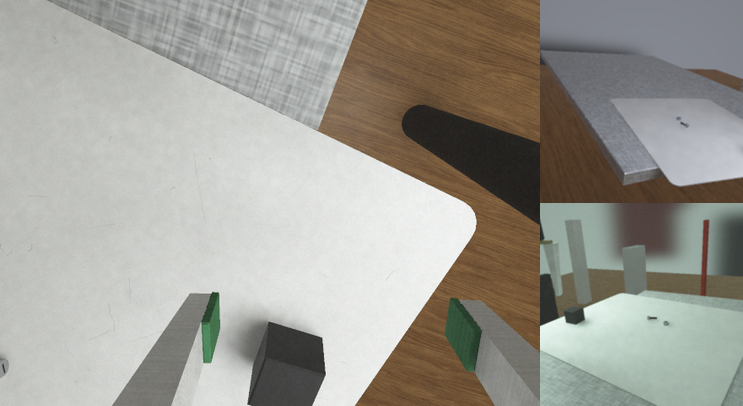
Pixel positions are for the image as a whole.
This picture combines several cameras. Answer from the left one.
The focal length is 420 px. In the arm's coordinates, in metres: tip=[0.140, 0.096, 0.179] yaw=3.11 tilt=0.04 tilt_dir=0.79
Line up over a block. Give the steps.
Block: pixel (287, 368)
Going straight down, the gripper lands at: (318, 211)
Error right in the image ≈ -0.015 m
Error up in the image ≈ -0.078 m
Image right, in the arm's axes = (cos(yaw), sin(yaw)) = (cos(3.11), sin(3.11)) = (-1.000, 0.032)
Image up, in the arm's axes = (-sin(yaw), cos(yaw)) = (-0.032, -1.000)
Move = error right * image right + error up * image up = -0.015 * (-1.000, 0.032) + (-0.078) * (-0.032, -1.000) = (0.017, 0.078) m
Goal = tip + move = (0.140, 0.096) + (0.017, 0.078) = (0.157, 0.174) m
Distance to move = sqrt(0.017^2 + 0.078^2) = 0.080 m
Lined up already (within 0.02 m)? 0.080 >= 0.02, so no
